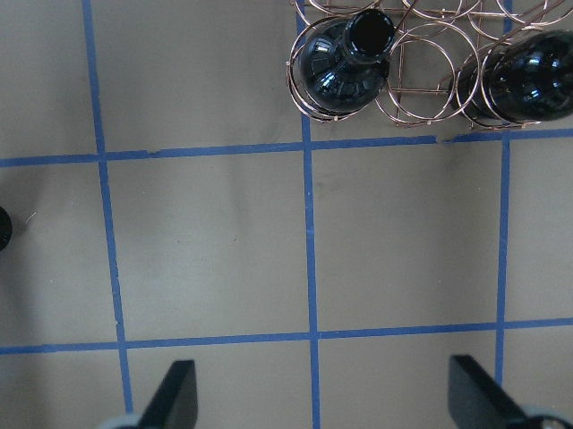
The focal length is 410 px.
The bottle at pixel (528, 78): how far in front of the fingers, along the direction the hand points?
18.0 cm.

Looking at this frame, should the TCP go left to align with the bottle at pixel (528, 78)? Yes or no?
No.

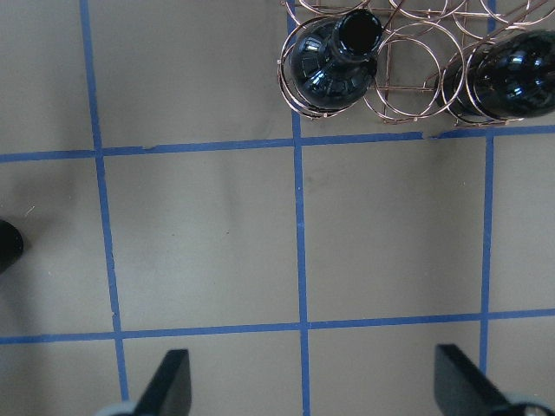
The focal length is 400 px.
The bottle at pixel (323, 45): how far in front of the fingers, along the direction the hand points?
15.8 cm.

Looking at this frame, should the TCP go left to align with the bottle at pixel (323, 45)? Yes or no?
No.

